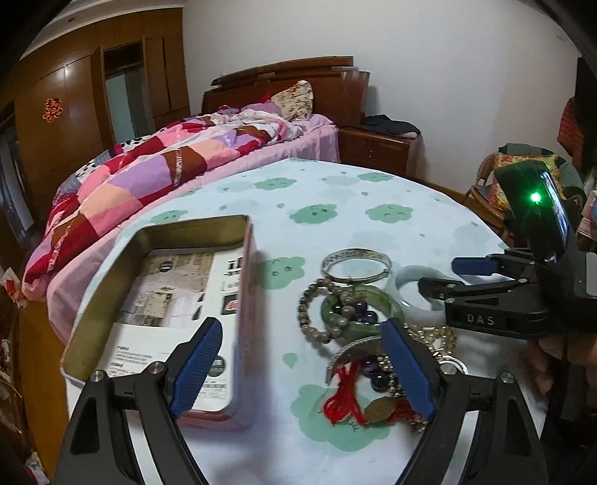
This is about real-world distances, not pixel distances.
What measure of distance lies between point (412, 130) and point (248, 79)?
170.3 cm

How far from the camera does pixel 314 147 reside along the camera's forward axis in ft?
4.524

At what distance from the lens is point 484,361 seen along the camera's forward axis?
124mm

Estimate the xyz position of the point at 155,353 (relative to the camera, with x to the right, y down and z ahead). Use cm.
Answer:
(-12.2, 9.2, 15.2)

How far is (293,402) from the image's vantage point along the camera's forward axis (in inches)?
5.10

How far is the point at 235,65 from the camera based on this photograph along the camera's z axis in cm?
205.5

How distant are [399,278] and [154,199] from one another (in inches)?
34.24

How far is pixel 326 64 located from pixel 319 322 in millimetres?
1988

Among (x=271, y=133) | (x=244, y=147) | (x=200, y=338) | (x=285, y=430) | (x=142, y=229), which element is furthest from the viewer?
(x=271, y=133)

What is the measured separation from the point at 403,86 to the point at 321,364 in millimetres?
1938

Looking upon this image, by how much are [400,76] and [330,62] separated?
0.555 metres

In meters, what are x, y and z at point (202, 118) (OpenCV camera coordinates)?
(-0.677, -0.886, 1.367)

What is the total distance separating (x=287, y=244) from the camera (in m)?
0.271

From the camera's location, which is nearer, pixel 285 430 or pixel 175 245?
pixel 285 430

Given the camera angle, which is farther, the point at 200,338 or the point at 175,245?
the point at 175,245

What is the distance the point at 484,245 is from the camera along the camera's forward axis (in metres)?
0.231

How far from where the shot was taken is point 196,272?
0.778ft

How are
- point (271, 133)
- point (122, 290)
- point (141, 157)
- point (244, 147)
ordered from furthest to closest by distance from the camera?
point (271, 133) > point (244, 147) > point (141, 157) > point (122, 290)

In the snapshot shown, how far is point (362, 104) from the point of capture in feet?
4.820

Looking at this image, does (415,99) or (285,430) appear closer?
(285,430)

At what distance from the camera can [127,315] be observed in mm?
181

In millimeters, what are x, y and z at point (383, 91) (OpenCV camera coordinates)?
(666, -1219, 1465)

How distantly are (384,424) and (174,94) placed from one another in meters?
3.837
